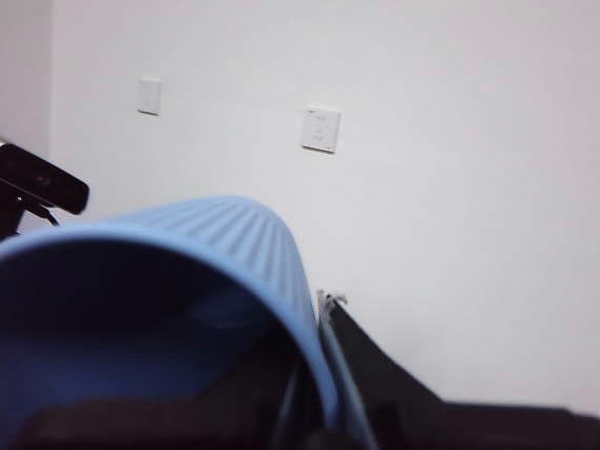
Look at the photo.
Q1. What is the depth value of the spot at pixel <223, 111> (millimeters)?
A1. Somewhere near 1104 mm.

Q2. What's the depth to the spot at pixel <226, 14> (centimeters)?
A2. The spot at pixel <226, 14> sits about 103.7 cm away.

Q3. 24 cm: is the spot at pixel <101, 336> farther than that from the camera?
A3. No.

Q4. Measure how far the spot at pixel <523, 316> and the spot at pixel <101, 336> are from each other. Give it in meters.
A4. It's about 0.840 m.

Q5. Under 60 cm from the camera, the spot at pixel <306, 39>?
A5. No.

